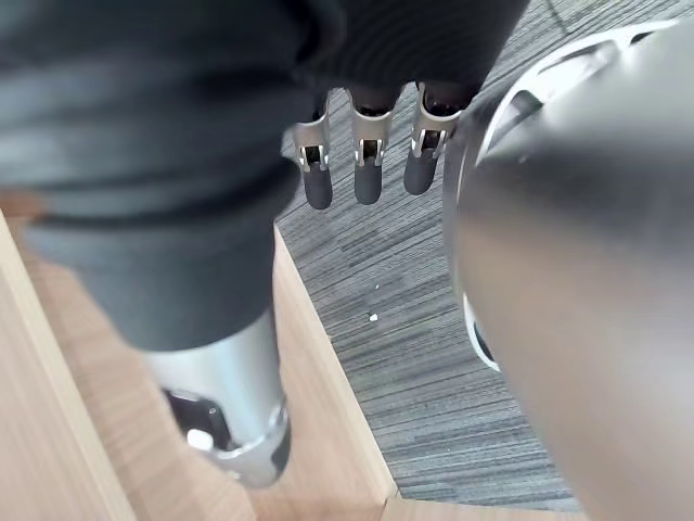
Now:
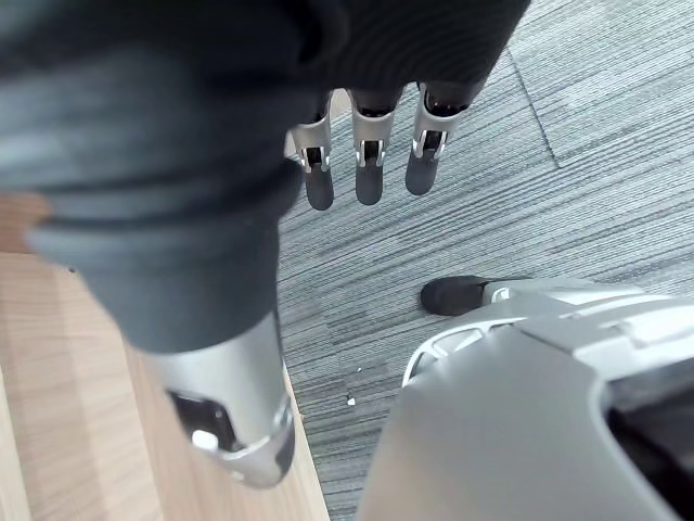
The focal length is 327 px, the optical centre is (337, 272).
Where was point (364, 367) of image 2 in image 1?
[382, 284]
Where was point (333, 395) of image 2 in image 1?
[356, 314]
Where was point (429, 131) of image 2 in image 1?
on the gripper
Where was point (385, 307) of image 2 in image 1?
[395, 222]
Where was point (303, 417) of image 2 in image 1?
[330, 337]
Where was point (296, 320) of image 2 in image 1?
[311, 249]
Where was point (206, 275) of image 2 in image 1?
on the gripper
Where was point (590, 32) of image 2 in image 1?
out of view
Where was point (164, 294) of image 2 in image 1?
on the gripper
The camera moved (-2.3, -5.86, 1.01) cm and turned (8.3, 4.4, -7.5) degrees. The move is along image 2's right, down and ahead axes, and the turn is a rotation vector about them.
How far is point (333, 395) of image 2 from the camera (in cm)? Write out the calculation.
In image 1: (356, 314)
Lens distortion: small
Without the rotation = (356, 314) rotated by (-8.3, -4.4, 7.5) degrees = (322, 364)
Disparity in y = 364 - 395 = -31 px
Pixels from centre = 364 - 272 = 92 px
Depth = (focal length * move down - pixels from centre * move ahead) / disparity = (327 * (-5.86) - 92 * 1.01) / (-31) = (-1916.22 - 92.92) / (-31) = -2009.14 / (-31) = 64.8 cm
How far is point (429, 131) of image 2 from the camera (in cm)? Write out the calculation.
In image 1: it moves with the camera, so can't triangulate
Estimated depth: about 14.2 cm
